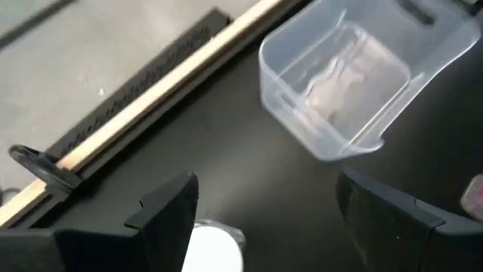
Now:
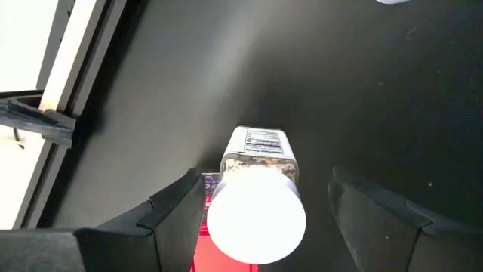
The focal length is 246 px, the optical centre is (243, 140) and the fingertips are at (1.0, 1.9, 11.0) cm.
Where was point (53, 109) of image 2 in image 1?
[68, 169]
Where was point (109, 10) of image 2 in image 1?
[143, 121]
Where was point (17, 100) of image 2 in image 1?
[44, 155]
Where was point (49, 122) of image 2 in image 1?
[59, 176]
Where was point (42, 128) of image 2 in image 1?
[51, 178]
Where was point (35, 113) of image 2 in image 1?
[51, 168]
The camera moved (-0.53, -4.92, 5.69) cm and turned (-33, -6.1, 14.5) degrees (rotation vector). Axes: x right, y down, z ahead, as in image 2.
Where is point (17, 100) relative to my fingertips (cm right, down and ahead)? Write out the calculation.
Same point in image 1: (44, 155)
Lens distortion: small
Without the rotation = (44, 155) rotated by (33, 6.1, -14.5) degrees = (63, 58)
Shift in x = 63 - 17 = 46 px
Pixels from centre = 63 - 243 = -180 px
Depth = (focal length * move right - pixels from centre * move ahead) / shift = (246 * (-0.53) - (-180) * 5.69) / 46 = (-130.38 - (-1024.2)) / 46 = 893.82 / 46 = 19.4 cm
Right of the camera: about -18.1 cm
Down from the camera: about -3.1 cm
Offset = (right, down, depth) - fingertips = (-18.1, -3.1, 19.4) - (1.0, 1.9, 11.0) = (-19.1, -5.0, 8.4) cm
Between the fingers? no
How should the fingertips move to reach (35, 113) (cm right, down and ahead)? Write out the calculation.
Same point in image 1: (51, 168)
Lens distortion: small
Without the rotation = (51, 168) rotated by (33, 6.1, -14.5) degrees = (77, 69)
Shift in y = 69 - 113 = -44 px
Pixels from centre = 69 - 140 = -71 px
Depth = (focal length * move down - pixels from centre * move ahead) / shift = (246 * (-4.92) - (-71) * 5.69) / (-44) = (-1210.32 - (-403.99)) / (-44) = -806.33 / (-44) = 18.3 cm
Right of the camera: about -15.8 cm
Down from the camera: about -2.0 cm
Offset = (right, down, depth) - fingertips = (-15.8, -2.0, 18.3) - (1.0, 1.9, 11.0) = (-16.8, -3.9, 7.3) cm
Between the fingers? no
